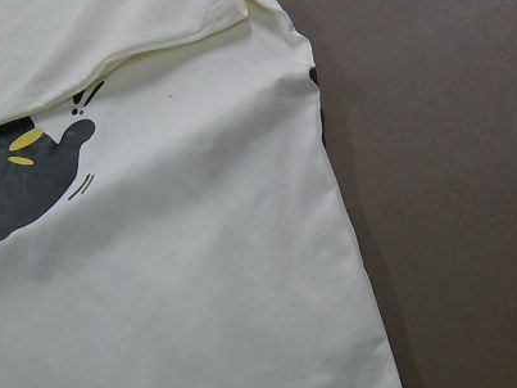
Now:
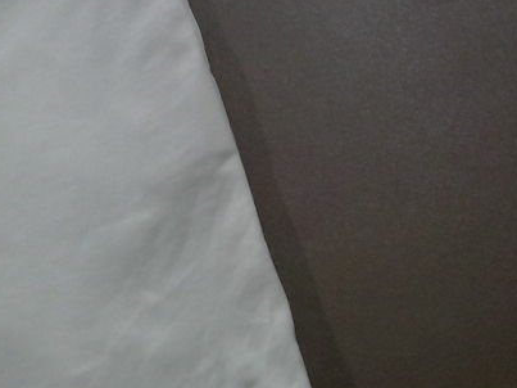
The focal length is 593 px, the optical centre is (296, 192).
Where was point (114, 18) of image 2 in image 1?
[292, 217]
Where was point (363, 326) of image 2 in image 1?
out of view
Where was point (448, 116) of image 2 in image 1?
out of view
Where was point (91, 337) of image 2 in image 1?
out of view
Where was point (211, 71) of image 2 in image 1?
[364, 268]
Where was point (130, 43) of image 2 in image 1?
[305, 239]
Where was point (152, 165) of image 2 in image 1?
[326, 340]
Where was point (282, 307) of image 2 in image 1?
out of view
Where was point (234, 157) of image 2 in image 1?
[384, 342]
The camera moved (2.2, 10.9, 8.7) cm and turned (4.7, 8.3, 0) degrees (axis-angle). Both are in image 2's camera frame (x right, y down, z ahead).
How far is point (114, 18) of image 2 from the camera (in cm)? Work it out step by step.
Same point in image 1: (292, 217)
Lens distortion: small
Corrected for the turn = (292, 217) rotated by (-4.7, -8.3, 0) degrees = (205, 267)
Shift in y = 267 − 18 = 249 px
Pixels from centre = 267 − 192 = 75 px
Depth = (focal length × move down − pixels from centre × move ahead) / shift = (593 × 10.9 − 75 × 8.7) / 249 = (6463.7 − 652.5) / 249 = 5811.2 / 249 = 23.3 cm
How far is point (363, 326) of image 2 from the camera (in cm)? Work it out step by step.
Same point in image 1: out of view, so can't triangulate
Depth by eye ≈ 17.4 cm
